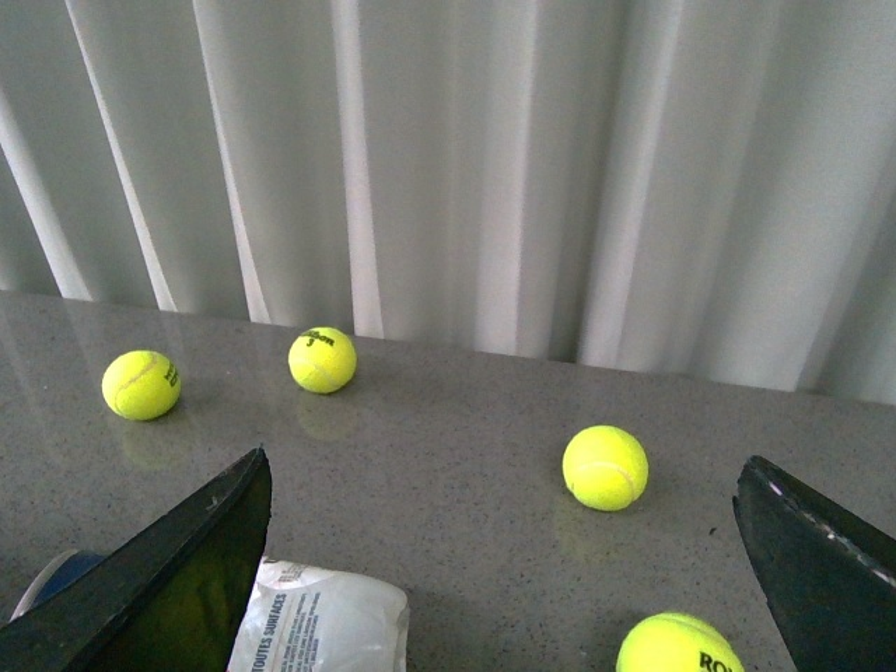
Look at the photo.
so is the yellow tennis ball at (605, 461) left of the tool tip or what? No.
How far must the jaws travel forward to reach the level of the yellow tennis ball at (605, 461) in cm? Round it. Looks like 25 centimetres.
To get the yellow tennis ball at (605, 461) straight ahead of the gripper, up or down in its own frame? Shift down.
